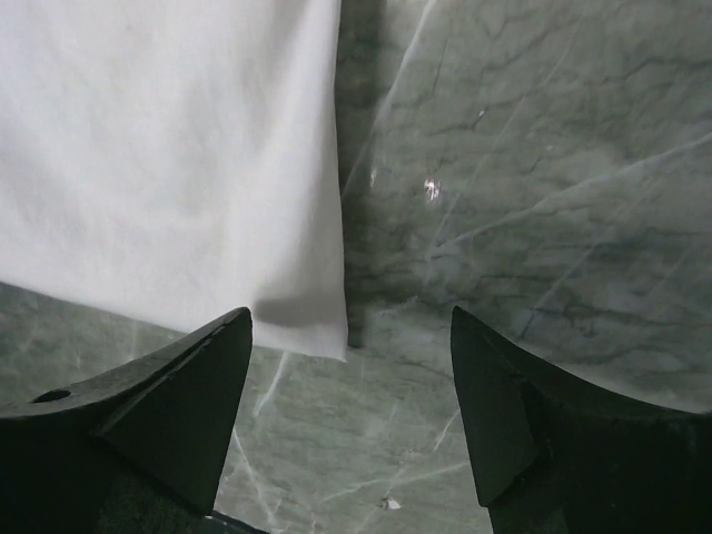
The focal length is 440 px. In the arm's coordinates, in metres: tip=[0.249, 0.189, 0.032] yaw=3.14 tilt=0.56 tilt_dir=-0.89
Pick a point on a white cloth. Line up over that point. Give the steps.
White cloth: at (169, 183)
Where the gripper would land: (370, 292)
Error right in the picture ≈ -0.064 m
Error up in the picture ≈ 0.043 m
Picture right, in the arm's axes = (cos(yaw), sin(yaw)) = (cos(3.14), sin(3.14)) = (-1.000, 0.002)
Picture up, in the arm's axes = (-sin(yaw), cos(yaw)) = (-0.002, -1.000)
Move = error right × picture right + error up × picture up = -0.064 × (-1.000, 0.002) + 0.043 × (-0.002, -1.000) = (0.064, -0.043) m
Target = tip + move = (0.249, 0.189) + (0.064, -0.043) = (0.313, 0.146) m
Distance to move = √(0.064² + (-0.043)²) = 0.077 m
Already lined up (within 0.02 m)? 0.077 ≥ 0.02, so no
